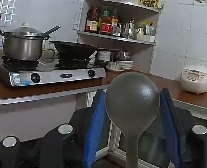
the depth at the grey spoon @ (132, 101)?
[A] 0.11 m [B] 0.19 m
[A]
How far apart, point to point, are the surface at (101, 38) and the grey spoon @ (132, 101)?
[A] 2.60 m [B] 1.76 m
[B]
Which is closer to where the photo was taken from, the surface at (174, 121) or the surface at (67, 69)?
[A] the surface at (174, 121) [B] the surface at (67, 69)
[A]
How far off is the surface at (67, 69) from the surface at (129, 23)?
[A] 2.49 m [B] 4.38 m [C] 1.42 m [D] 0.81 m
[D]
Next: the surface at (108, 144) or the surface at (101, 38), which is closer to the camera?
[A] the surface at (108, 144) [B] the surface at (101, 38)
[A]
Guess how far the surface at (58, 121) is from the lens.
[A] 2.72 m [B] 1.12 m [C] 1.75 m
[B]
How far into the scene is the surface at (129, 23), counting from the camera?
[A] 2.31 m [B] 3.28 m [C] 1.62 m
[C]
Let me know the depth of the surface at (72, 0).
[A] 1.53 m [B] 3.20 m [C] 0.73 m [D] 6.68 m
[A]
